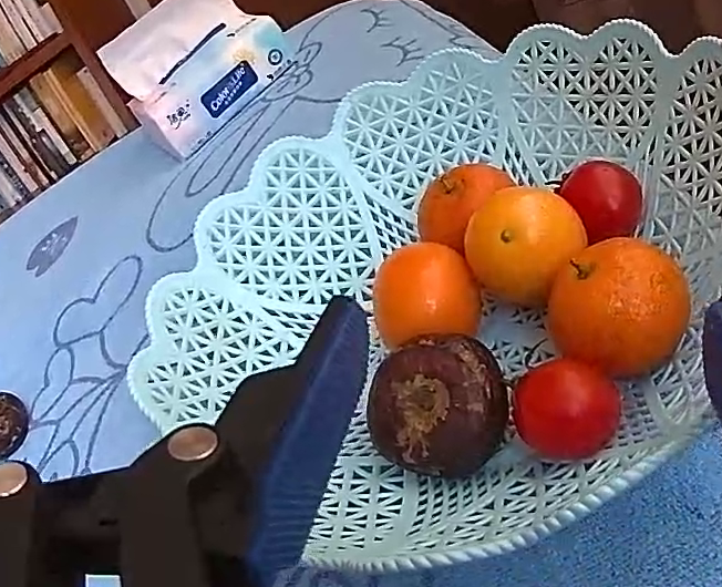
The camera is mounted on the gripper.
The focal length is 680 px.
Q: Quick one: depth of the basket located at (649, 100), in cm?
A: 22.0 cm
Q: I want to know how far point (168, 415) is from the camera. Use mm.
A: 202 mm
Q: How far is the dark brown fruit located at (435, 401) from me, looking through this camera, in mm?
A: 185 mm
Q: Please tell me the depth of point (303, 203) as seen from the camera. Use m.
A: 0.282 m
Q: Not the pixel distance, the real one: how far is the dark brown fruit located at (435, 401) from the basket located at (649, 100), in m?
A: 0.133 m
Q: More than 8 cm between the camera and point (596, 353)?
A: Yes
